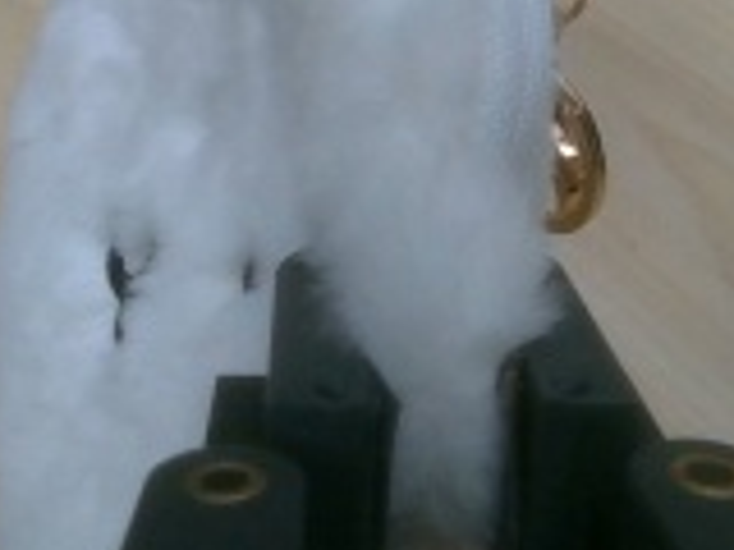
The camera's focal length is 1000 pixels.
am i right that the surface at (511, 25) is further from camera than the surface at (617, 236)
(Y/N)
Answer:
N
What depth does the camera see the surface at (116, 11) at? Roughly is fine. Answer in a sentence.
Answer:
Seen from the camera, the surface at (116, 11) lies at a depth of 15 cm.
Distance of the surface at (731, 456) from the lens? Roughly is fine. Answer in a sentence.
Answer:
Measured from the camera, the surface at (731, 456) is 7 cm away.
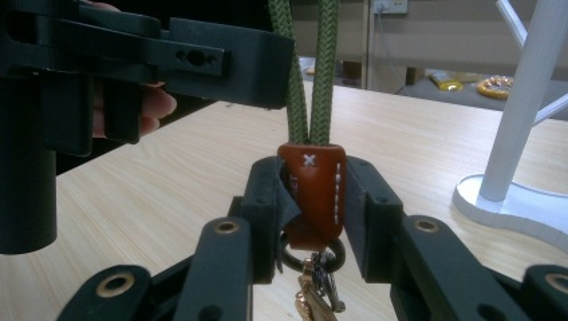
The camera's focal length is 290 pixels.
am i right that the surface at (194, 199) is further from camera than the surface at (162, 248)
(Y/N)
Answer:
Y
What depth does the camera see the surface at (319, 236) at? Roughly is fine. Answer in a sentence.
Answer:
Seen from the camera, the surface at (319, 236) lies at a depth of 9 cm.
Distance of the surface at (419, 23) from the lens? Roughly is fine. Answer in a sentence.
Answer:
Measured from the camera, the surface at (419, 23) is 142 cm away.
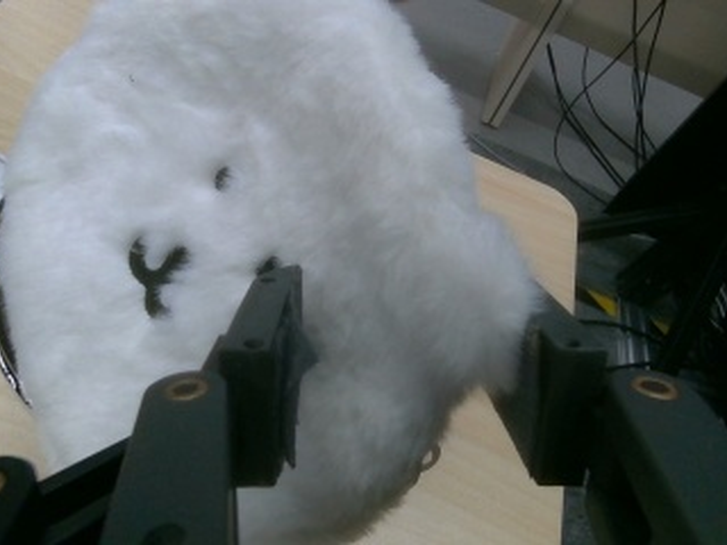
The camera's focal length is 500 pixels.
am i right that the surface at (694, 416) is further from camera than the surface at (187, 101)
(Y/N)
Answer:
N
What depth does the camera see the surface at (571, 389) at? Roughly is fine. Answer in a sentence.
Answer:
Seen from the camera, the surface at (571, 389) lies at a depth of 7 cm.
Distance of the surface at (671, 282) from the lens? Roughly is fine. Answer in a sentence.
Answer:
Measured from the camera, the surface at (671, 282) is 119 cm away.
